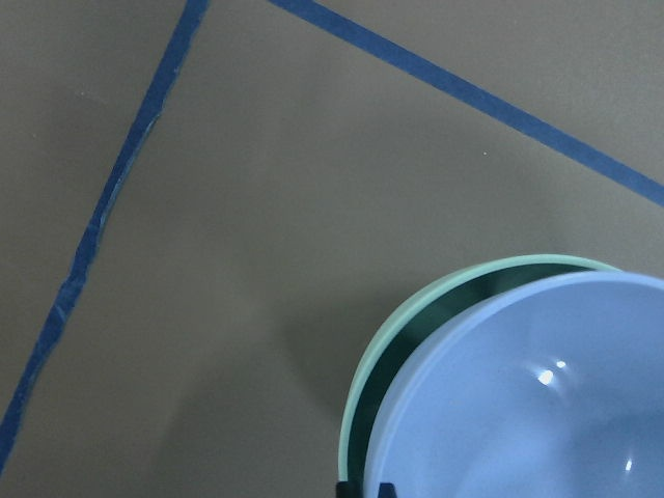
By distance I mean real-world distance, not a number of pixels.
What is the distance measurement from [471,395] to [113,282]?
173 millimetres

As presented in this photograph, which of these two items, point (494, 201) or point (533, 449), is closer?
point (533, 449)

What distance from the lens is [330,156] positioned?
23.5 cm

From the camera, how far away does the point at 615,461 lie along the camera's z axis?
202 mm

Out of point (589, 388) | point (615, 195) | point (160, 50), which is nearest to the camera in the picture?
point (589, 388)

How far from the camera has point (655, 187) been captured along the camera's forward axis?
0.815 ft

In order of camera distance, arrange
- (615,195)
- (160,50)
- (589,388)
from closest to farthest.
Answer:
(589,388) → (160,50) → (615,195)

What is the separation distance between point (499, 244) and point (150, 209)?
0.569 feet

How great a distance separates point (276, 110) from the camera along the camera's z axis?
23.1 cm

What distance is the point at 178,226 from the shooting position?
23.3cm

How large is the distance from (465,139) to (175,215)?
0.480 ft

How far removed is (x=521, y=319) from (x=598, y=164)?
0.355ft

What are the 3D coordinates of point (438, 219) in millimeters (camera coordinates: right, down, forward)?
(53, -16, 242)

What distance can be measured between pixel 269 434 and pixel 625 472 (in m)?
0.16

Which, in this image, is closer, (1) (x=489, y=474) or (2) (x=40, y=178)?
(1) (x=489, y=474)

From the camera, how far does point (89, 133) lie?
22.5 centimetres

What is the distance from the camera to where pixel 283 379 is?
24.4 centimetres

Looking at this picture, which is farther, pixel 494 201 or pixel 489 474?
pixel 494 201

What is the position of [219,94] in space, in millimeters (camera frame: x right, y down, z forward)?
(-53, -74, 228)

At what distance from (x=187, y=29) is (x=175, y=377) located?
16.7 centimetres

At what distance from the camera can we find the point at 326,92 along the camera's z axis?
0.23 metres

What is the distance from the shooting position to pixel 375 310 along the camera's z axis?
0.24 m

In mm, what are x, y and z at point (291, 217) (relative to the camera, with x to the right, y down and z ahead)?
(-20, -17, 236)
